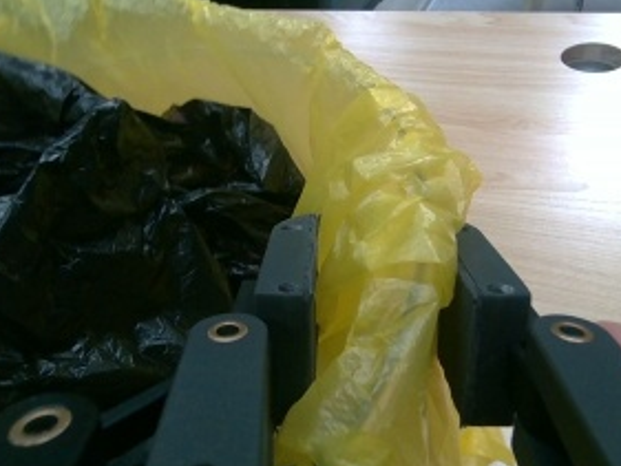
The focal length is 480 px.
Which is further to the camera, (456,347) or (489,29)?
(489,29)

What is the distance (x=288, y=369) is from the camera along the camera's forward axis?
0.08 m

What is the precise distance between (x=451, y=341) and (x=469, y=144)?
0.28m

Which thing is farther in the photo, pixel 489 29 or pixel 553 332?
pixel 489 29

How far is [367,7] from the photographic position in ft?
6.27

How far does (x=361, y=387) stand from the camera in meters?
0.08

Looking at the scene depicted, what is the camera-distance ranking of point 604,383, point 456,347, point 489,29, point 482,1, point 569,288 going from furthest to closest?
point 482,1 → point 489,29 → point 569,288 → point 456,347 → point 604,383

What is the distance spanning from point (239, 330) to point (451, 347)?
37 millimetres

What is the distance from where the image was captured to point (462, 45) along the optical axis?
433mm

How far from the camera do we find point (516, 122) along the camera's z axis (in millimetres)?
342

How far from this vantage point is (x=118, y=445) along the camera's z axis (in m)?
0.07

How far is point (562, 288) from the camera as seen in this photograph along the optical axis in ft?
0.80

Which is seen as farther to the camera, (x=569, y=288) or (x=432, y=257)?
(x=569, y=288)

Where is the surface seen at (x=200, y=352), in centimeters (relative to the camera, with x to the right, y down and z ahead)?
(-1.5, 1.7, 6.8)

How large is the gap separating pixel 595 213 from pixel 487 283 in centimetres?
24.2

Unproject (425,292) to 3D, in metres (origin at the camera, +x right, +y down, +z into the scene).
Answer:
(0.020, 0.010, 0.082)

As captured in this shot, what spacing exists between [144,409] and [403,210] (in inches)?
2.18

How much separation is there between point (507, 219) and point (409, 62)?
20.8 centimetres

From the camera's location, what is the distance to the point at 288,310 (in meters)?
0.08

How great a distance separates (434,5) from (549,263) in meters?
2.04

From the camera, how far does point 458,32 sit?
450 millimetres

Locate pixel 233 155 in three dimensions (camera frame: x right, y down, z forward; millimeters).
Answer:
(-32, -32, 202)

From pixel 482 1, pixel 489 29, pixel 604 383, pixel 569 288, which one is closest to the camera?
pixel 604 383
